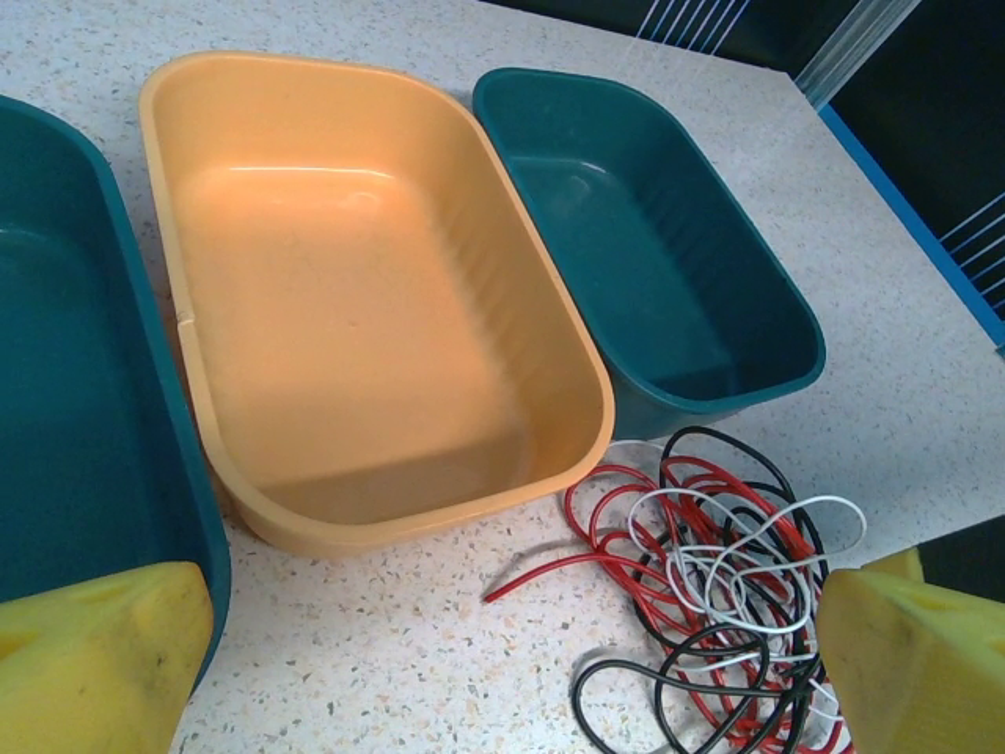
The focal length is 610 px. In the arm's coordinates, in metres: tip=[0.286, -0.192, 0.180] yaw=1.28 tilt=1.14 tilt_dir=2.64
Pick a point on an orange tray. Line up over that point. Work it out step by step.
Orange tray: at (396, 369)
Where the gripper would land: (327, 717)
Error right in the image ≈ 0.007 m
Error up in the image ≈ 0.152 m
Image right, in the arm's axes = (cos(yaw), sin(yaw)) = (cos(1.28), sin(1.28)) = (0.287, 0.958)
Image up, in the arm's axes = (-sin(yaw), cos(yaw)) = (-0.958, 0.287)
Move = error right × image right + error up × image up = 0.007 × (0.287, 0.958) + 0.152 × (-0.958, 0.287) = (-0.144, 0.050) m
Goal = tip + move = (0.286, -0.192) + (-0.144, 0.050) = (0.142, -0.142) m
Length of the move = √((-0.144)² + 0.050²) = 0.152 m
Already lined up (within 0.02 m)? 0.152 ≥ 0.02, so no
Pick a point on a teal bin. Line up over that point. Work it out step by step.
Teal bin: at (702, 329)
Where the gripper would land: (327, 717)
Error right in the image ≈ 0.204 m
Error up in the image ≈ 0.239 m
Image right, in the arm's axes = (cos(yaw), sin(yaw)) = (cos(1.28), sin(1.28)) = (0.287, 0.958)
Image up, in the arm's axes = (-sin(yaw), cos(yaw)) = (-0.958, 0.287)
Move = error right × image right + error up × image up = 0.204 × (0.287, 0.958) + 0.239 × (-0.958, 0.287) = (-0.170, 0.264) m
Goal = tip + move = (0.286, -0.192) + (-0.170, 0.264) = (0.116, 0.072) m
Length of the move = √((-0.170)² + 0.264²) = 0.314 m
Already lined up (within 0.02 m)? 0.314 ≥ 0.02, so no
